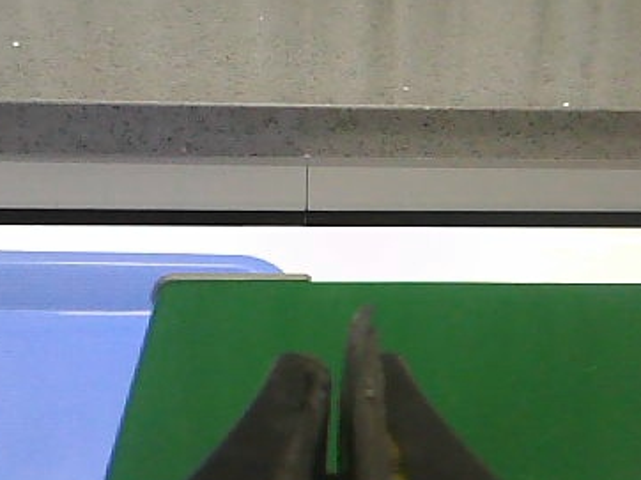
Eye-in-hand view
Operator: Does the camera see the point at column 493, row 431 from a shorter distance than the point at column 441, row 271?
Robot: yes
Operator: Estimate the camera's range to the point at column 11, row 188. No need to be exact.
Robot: 62 cm
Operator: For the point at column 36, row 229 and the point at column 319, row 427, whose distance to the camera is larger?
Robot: the point at column 36, row 229
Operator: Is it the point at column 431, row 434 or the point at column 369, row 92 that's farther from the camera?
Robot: the point at column 369, row 92
